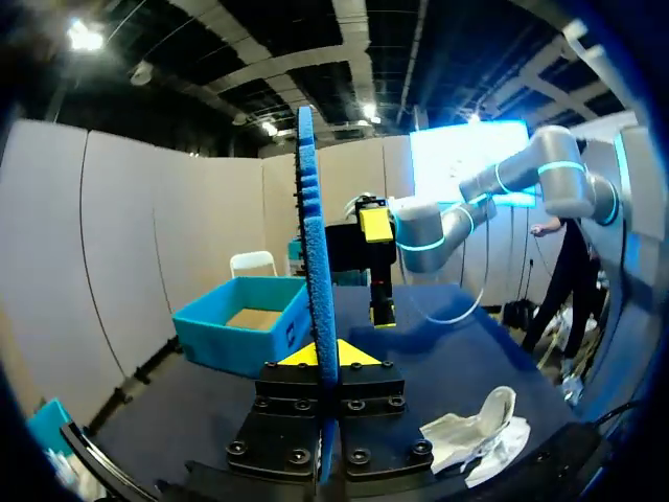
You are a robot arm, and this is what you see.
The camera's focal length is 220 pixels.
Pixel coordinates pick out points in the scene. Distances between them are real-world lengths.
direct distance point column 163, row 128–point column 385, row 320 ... 5.44 meters.
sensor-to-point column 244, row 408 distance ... 0.35 meters.
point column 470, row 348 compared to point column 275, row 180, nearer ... Point column 470, row 348.
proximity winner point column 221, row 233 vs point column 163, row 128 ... Point column 221, row 233.
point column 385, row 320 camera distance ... 0.22 meters.
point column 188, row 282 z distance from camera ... 1.92 meters.
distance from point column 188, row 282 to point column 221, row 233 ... 0.71 meters.
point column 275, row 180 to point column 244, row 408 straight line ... 2.73 meters.
